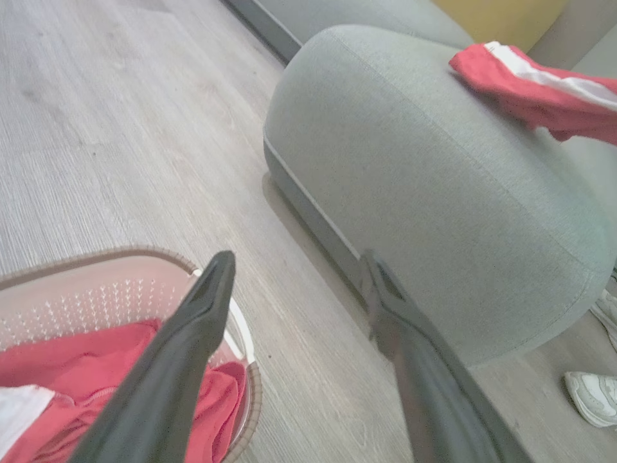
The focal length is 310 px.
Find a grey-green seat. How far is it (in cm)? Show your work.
Pixel: (415, 177)
Edges: (282, 78), (596, 297)
Size in pixels = √((596 − 282)² + (297 − 78)²) = 383 px
Physical size ≈ 56.0 cm
Depth = focal length × physical size ÷ size in pixels = 310 × 56.0 ÷ 383 = 45.3 cm
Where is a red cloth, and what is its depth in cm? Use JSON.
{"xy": [535, 98], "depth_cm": 39.4}
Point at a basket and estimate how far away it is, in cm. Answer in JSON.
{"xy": [112, 288], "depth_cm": 35.2}
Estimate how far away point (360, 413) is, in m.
0.488
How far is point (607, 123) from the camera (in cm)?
36.2
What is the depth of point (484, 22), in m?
1.161
